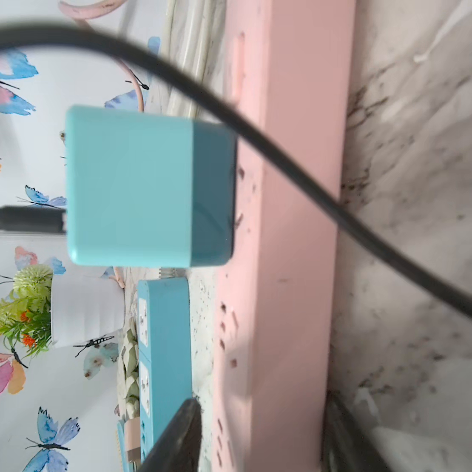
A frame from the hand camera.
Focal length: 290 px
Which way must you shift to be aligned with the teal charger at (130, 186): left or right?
Confirmed: left.
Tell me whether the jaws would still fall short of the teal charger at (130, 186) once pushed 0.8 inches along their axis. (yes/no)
no
